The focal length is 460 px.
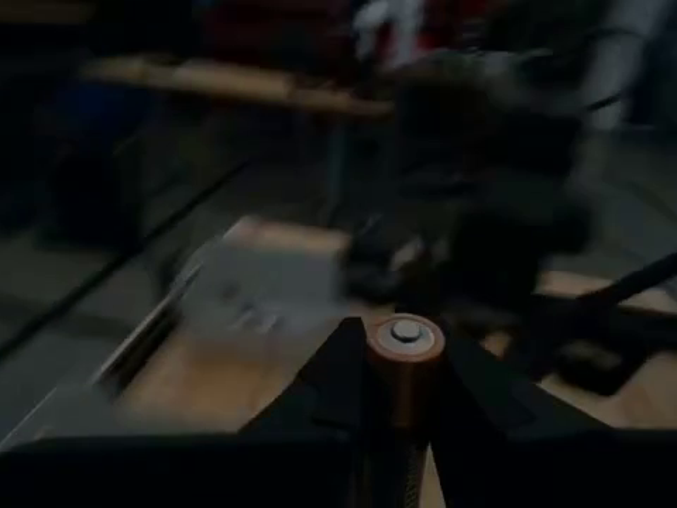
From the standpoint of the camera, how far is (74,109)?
288.2cm

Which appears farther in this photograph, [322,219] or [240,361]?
[322,219]

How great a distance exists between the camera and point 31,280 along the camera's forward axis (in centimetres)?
204.6

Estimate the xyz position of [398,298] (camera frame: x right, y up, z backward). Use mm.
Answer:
(38, -28, -287)

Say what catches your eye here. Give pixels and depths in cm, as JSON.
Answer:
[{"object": "copper-topped battery", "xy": [402, 381], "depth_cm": 8.1}, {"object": "silver terminal", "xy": [405, 336], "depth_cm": 8.5}]

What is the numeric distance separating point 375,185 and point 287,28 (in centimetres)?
127.9

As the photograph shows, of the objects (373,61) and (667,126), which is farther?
(667,126)

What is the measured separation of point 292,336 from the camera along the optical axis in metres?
0.482

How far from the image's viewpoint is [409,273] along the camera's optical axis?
280 millimetres

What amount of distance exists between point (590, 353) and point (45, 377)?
1768mm

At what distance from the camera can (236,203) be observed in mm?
2911

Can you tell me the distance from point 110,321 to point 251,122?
210.3cm

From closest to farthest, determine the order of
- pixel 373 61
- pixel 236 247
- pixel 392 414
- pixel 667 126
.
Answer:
pixel 392 414 < pixel 236 247 < pixel 373 61 < pixel 667 126

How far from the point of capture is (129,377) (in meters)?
0.465

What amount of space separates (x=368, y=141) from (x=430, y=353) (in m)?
3.374

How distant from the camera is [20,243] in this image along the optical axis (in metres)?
2.308

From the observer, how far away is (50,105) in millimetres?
2902

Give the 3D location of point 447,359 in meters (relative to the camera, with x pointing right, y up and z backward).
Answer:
(0.020, -0.019, -0.081)
